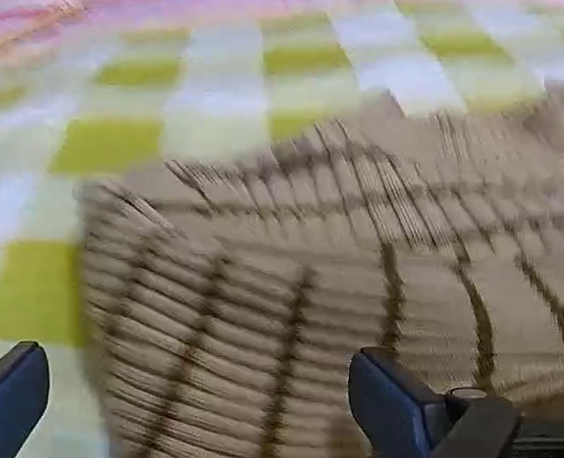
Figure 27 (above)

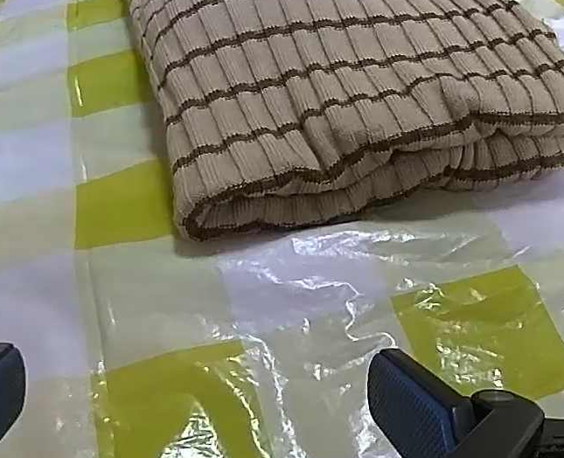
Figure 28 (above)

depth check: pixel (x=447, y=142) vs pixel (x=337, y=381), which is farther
pixel (x=447, y=142)
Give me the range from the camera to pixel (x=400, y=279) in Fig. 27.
20 cm
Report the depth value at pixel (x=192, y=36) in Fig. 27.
50 cm
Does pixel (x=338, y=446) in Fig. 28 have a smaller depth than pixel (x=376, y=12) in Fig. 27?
yep
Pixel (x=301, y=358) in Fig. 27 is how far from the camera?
18 cm
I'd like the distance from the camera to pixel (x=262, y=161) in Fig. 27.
29 cm
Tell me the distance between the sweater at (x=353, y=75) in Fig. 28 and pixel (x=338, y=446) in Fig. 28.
15 cm
